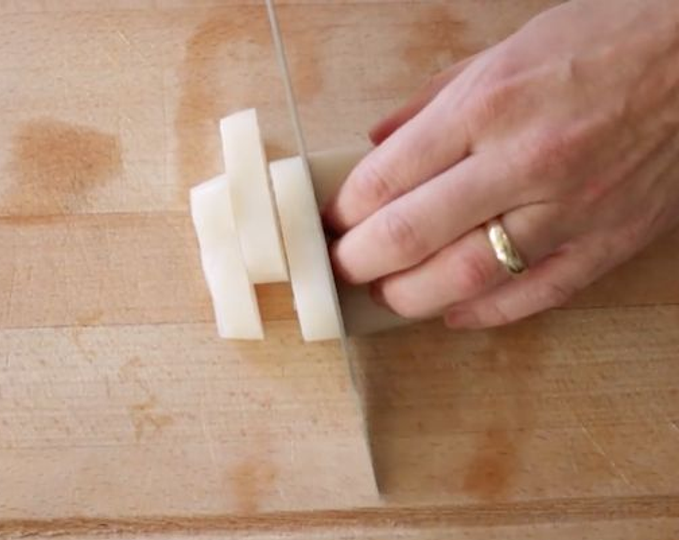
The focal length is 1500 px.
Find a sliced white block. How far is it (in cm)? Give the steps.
Position in the image: (349, 295)
Edge pixels: (326, 151), (370, 333)
Size in pixels = √((370 − 326)² + (333 − 151)²) = 187 px
Real size ≈ 6.5 cm
Depth = focal length × real size / size in pixels = 1500 × 6.5 / 187 = 52.1 cm
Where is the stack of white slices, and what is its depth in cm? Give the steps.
Position in the image: (262, 241)
Edge pixels: (223, 119), (319, 339)
Size in pixels = √((319 − 223)² + (339 − 119)²) = 240 px
Real size ≈ 8.1 cm
Depth = focal length × real size / size in pixels = 1500 × 8.1 / 240 = 50.6 cm
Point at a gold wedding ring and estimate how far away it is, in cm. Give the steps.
Position in the image: (504, 248)
Edge pixels: (489, 221), (519, 273)
Size in pixels = √((519 − 489)² + (273 − 221)²) = 60 px
Real size ≈ 1.9 cm
Depth = focal length × real size / size in pixels = 1500 × 1.9 / 60 = 47.5 cm
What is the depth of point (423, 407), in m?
0.520
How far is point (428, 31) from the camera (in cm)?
57.5
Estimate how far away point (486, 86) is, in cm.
48.4
